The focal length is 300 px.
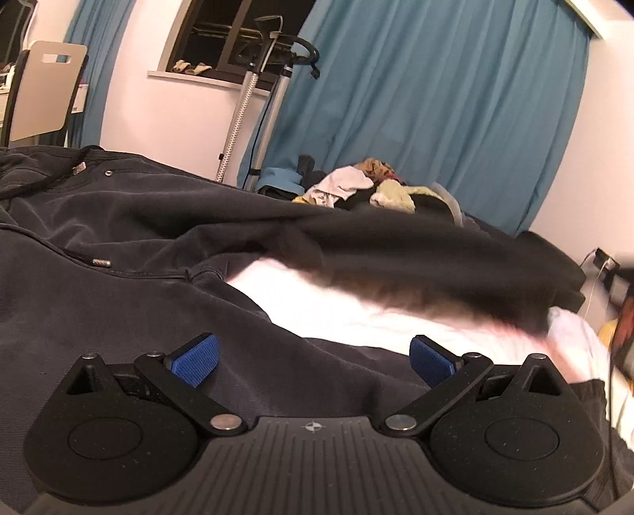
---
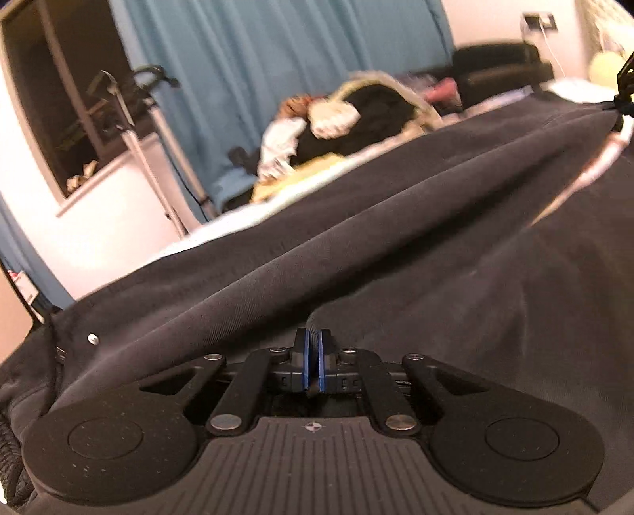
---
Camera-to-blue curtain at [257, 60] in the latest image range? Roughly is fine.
107 cm

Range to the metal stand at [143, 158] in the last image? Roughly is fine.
86 cm

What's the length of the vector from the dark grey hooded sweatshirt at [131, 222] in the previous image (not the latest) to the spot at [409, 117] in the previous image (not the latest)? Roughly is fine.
139 cm

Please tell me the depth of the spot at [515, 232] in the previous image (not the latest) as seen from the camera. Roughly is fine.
158 cm

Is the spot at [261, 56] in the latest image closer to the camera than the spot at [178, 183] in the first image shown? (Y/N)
N

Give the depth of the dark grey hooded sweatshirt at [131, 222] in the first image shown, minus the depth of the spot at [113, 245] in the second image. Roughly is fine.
-99 cm

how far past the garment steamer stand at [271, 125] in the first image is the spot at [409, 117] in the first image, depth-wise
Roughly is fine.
26 cm

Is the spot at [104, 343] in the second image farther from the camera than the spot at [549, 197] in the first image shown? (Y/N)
N

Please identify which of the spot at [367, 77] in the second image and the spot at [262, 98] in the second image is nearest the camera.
The spot at [367, 77] in the second image

